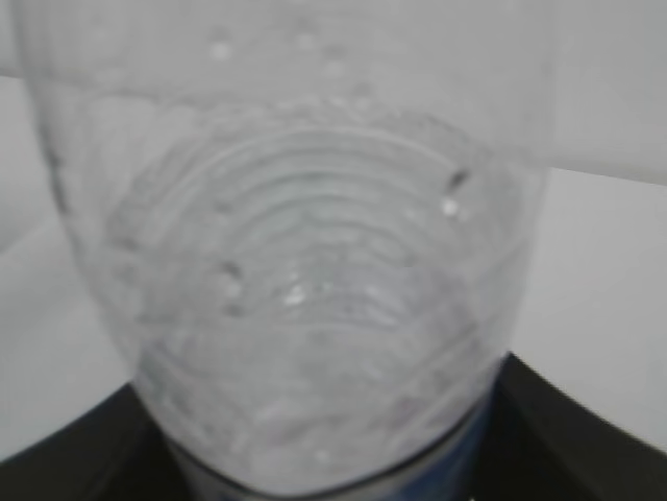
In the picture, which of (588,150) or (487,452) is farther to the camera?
(588,150)

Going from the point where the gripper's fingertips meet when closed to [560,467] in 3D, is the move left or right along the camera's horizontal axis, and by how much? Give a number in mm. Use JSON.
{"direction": "right", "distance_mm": 30}

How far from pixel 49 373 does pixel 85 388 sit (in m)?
0.028

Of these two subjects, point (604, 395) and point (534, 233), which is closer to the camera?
point (604, 395)

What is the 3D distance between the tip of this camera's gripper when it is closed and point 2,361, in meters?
0.268

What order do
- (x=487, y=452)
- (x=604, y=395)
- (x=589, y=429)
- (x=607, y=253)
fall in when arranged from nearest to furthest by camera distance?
(x=589, y=429) → (x=487, y=452) → (x=604, y=395) → (x=607, y=253)

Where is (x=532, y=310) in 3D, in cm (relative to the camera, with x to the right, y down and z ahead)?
(11.4, 4.6, 30.0)

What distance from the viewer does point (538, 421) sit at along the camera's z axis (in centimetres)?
7.7

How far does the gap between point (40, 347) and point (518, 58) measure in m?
0.359

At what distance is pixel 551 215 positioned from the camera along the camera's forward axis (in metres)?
0.365

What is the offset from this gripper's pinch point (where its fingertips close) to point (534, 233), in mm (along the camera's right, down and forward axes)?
(137, -24, 230)

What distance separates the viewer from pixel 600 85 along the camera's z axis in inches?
14.27

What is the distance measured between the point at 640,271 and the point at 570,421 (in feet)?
0.929

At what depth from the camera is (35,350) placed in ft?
1.002

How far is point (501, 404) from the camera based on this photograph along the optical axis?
8.9 cm

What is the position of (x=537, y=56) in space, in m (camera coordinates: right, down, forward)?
(0.139, -0.121, 0.355)

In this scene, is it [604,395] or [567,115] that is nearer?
[604,395]

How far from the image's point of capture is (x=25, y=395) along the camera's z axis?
281 mm

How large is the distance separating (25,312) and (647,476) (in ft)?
1.174

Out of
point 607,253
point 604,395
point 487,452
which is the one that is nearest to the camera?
point 487,452

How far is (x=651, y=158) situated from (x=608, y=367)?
195 millimetres

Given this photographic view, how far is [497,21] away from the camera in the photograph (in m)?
0.346

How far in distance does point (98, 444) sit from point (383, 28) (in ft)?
1.125

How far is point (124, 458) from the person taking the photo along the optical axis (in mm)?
69

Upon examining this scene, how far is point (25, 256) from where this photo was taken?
37.4cm

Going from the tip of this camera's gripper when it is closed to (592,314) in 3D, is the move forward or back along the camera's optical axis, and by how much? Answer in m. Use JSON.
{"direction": "forward", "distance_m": 0.173}

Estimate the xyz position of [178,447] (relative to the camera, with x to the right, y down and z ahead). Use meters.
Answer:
(-0.029, 0.039, 0.094)
